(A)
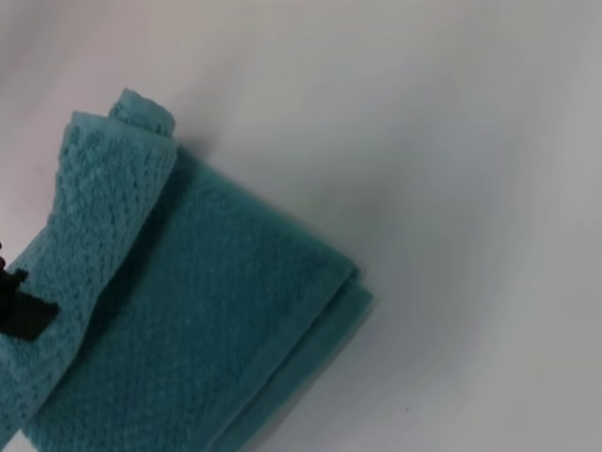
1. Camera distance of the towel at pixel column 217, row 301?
about 31.0 cm
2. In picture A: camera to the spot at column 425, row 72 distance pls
about 33.6 cm
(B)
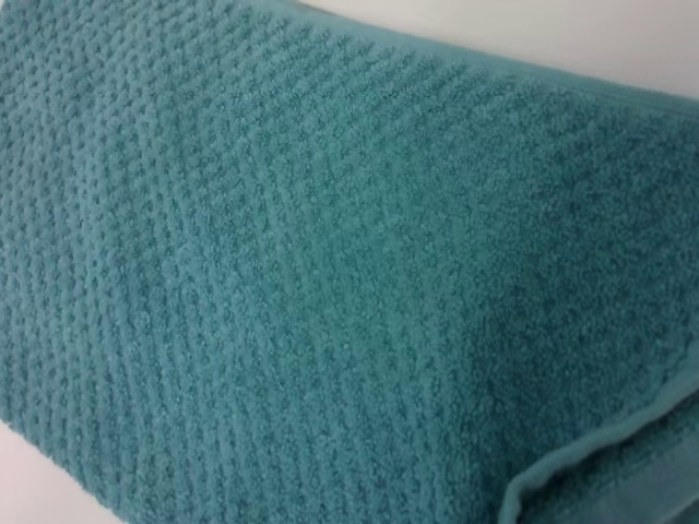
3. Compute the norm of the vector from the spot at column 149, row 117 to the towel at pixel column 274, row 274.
about 7.7 cm
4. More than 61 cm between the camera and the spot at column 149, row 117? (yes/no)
no
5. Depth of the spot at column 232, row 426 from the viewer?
about 22.0 cm
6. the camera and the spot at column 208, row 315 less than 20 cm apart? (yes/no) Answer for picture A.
no
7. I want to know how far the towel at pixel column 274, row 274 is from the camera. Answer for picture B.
about 22.1 cm
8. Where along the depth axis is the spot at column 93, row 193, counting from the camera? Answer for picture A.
about 30.3 cm
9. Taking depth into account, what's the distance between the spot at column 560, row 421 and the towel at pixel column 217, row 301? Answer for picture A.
about 18.6 cm
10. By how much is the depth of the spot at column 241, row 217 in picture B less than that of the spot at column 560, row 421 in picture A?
7.3 cm
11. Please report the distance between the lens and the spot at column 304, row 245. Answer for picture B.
about 21.9 cm
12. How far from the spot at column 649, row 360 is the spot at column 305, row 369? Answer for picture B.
about 9.9 cm
